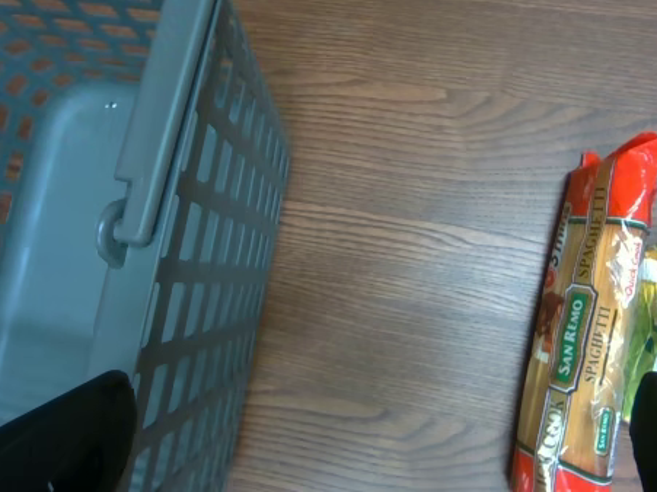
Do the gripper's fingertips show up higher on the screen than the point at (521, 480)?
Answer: Yes.
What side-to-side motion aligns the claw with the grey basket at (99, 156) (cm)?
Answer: My estimate is 26.1 cm to the left.
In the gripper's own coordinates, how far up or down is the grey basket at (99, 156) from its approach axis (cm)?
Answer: Move the gripper 5.9 cm down.
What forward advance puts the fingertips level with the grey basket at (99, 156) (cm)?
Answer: About 35.7 cm.
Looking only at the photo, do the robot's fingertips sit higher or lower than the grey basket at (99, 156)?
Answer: The robot's fingertips are lower in the photo.
